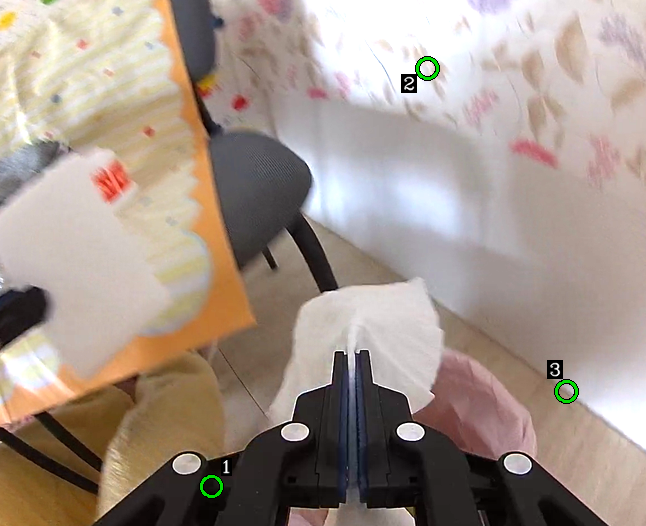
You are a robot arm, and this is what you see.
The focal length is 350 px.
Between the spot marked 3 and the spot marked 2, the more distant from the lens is the spot marked 3.
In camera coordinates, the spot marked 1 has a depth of 6.4 cm.
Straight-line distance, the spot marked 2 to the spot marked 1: 55.5 cm.
